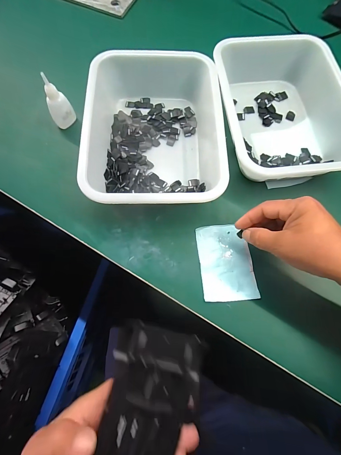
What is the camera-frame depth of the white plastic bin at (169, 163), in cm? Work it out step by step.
Edges: (152, 50), (152, 204)
True size across the line of sight ≈ 22.7 cm
Apparent size = 204 − 50 = 154 px
Focal length ≈ 230 px
Distance = focal length × true size / apparent size = 230 × 22.7 / 154 = 33.9 cm
